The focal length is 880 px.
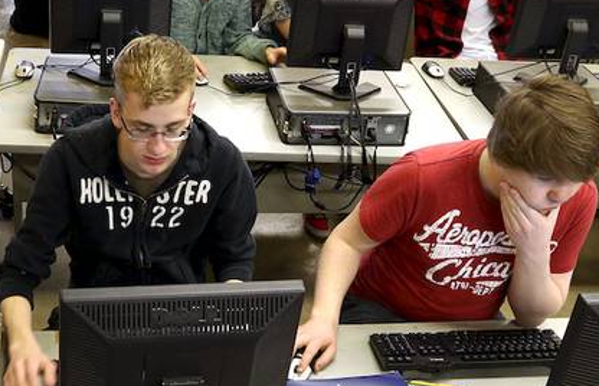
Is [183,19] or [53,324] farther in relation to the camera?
[183,19]

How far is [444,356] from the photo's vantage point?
1.73 metres

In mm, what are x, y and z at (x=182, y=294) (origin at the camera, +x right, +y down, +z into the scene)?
(-153, 133, 1132)

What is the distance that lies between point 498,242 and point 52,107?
4.24 feet

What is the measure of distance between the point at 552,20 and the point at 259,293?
6.22 feet

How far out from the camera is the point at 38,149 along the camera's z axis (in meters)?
2.41

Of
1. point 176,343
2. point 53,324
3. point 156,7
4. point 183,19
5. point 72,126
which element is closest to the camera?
point 176,343

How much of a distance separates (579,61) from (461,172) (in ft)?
3.91

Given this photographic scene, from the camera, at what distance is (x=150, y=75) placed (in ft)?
4.99

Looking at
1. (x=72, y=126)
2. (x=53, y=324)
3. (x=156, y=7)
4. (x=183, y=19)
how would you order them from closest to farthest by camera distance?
(x=53, y=324), (x=72, y=126), (x=156, y=7), (x=183, y=19)

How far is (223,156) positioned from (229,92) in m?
1.09

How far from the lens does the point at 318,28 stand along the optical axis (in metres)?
2.53

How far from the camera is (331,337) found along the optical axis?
5.65ft

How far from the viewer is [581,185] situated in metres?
1.61

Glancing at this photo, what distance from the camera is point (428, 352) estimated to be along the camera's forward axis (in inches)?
68.3

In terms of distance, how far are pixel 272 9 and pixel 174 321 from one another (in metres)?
2.22

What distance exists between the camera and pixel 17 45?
187 inches

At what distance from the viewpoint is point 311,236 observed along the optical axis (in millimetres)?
3379

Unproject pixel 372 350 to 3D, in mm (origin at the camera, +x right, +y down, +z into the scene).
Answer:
(143, 313, 1755)

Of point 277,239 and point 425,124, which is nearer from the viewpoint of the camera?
point 425,124

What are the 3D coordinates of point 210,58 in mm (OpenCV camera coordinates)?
(-313, -473, 3092)

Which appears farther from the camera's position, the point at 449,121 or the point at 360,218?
the point at 449,121

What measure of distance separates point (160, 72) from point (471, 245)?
75 centimetres
